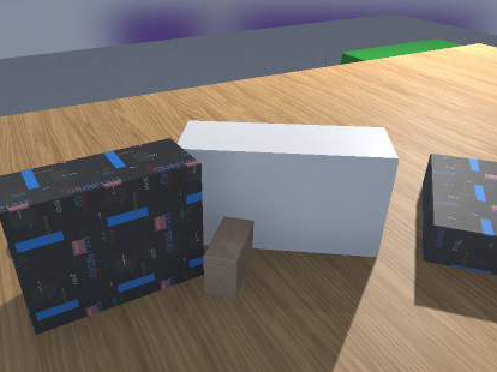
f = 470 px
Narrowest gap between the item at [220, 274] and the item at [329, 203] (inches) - 0.2in
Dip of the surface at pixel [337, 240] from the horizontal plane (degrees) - 90°
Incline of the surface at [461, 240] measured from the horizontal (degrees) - 90°
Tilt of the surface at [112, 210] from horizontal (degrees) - 90°
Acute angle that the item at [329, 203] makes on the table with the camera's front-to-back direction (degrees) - 87°
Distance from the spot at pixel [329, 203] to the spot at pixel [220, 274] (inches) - 4.0in
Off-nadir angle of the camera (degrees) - 61°
